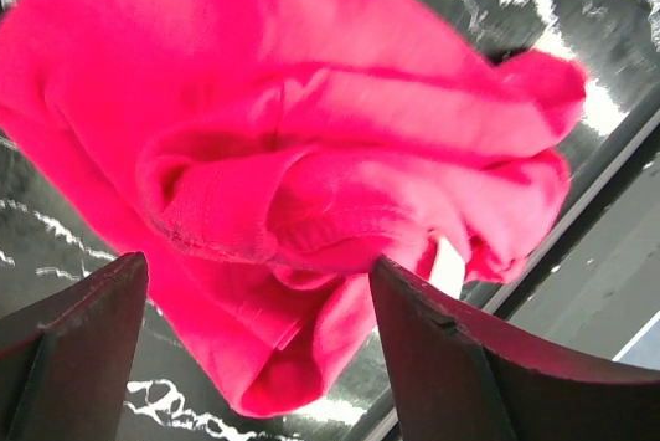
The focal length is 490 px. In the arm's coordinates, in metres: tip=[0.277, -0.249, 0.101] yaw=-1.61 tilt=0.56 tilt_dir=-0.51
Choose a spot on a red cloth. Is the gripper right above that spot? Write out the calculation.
Red cloth: pixel (226, 76)
Spot straight below the gripper: (208, 179)
Gap right in the image ≈ 0.003 m
Gap up in the image ≈ 0.051 m
Image right, in the arm's axes = (cos(yaw), sin(yaw)) = (cos(-1.61), sin(-1.61)) = (-0.039, -0.999)
Image up, in the arm's axes = (-sin(yaw), cos(yaw)) = (0.999, -0.039)
Move = gap right × image right + gap up × image up = 0.003 × (-0.039, -0.999) + 0.051 × (0.999, -0.039) = (0.051, -0.005) m
Target = tip + move = (0.277, -0.249) + (0.051, -0.005) = (0.328, -0.254) m
Distance to move = √(0.051² + (-0.005)²) = 0.051 m
Lined up (within 0.02 m)? 0.051 ≥ 0.02, so no
